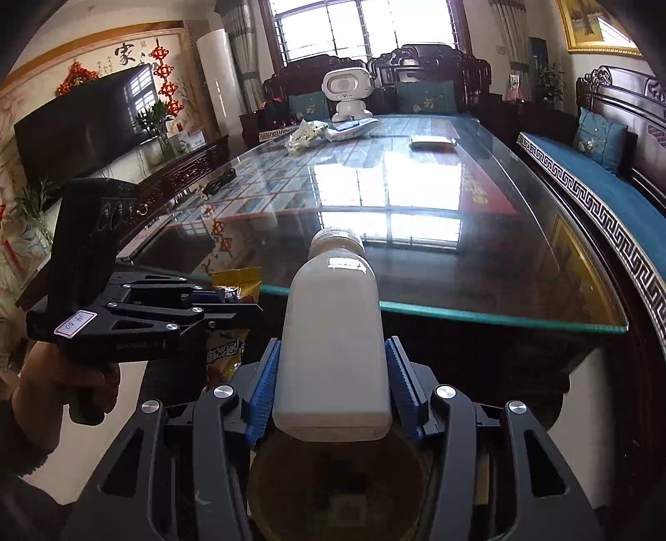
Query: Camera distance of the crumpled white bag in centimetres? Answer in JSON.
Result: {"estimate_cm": 71.2}
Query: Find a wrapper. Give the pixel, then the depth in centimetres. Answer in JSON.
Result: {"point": [235, 283], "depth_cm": 20.2}
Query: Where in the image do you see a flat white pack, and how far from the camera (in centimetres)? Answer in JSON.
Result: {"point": [431, 142], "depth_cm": 55.2}
